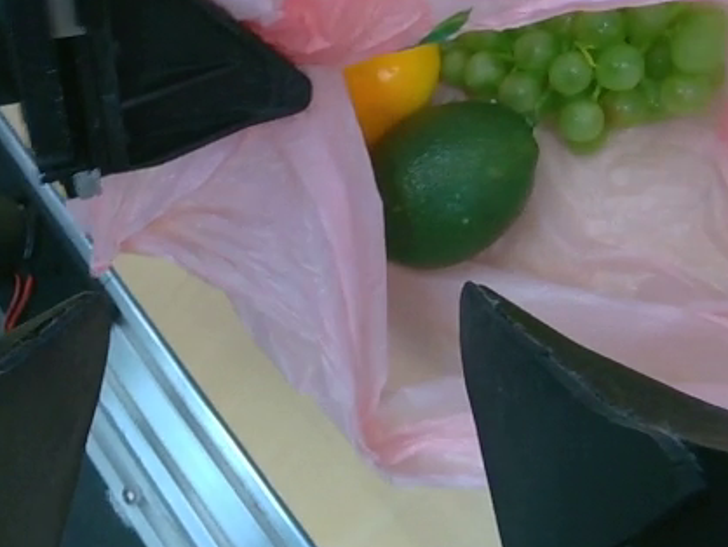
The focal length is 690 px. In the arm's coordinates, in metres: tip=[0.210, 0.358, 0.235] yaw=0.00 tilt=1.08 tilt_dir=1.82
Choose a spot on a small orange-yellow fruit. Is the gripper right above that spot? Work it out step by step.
Small orange-yellow fruit: at (389, 86)
Going straight down, the gripper lands at: (476, 314)
Error right in the image ~ -0.020 m
Error up in the image ~ 0.098 m
Image right, in the arm's axes = (cos(yaw), sin(yaw)) = (cos(0.00), sin(0.00)) = (1.000, 0.000)
Image up, in the arm's axes = (-sin(yaw), cos(yaw)) = (0.000, 1.000)
Move = error right * image right + error up * image up = -0.020 * (1.000, 0.000) + 0.098 * (0.000, 1.000) = (-0.020, 0.098) m
Goal = tip + move = (0.210, 0.358) + (-0.020, 0.098) = (0.190, 0.456) m
Length of the move = sqrt((-0.020)**2 + 0.098**2) = 0.100 m
Lined up (within 0.02 m)? 0.100 >= 0.02, so no
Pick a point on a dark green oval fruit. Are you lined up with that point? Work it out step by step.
Dark green oval fruit: at (451, 182)
Going straight down, the gripper lands at: (476, 314)
Error right in the image ~ 0.005 m (measured parallel to the ground, though from here the point appears left of the landing spot)
Error up in the image ~ 0.053 m
Image right, in the arm's axes = (cos(yaw), sin(yaw)) = (cos(0.00), sin(0.00)) = (1.000, 0.000)
Image up, in the arm's axes = (-sin(yaw), cos(yaw)) = (0.000, 1.000)
Move = error right * image right + error up * image up = 0.005 * (1.000, 0.000) + 0.053 * (0.000, 1.000) = (0.005, 0.053) m
Goal = tip + move = (0.210, 0.358) + (0.005, 0.053) = (0.215, 0.411) m
Length of the move = sqrt(0.005**2 + 0.053**2) = 0.053 m
Lined up (within 0.02 m)? 0.053 >= 0.02, so no
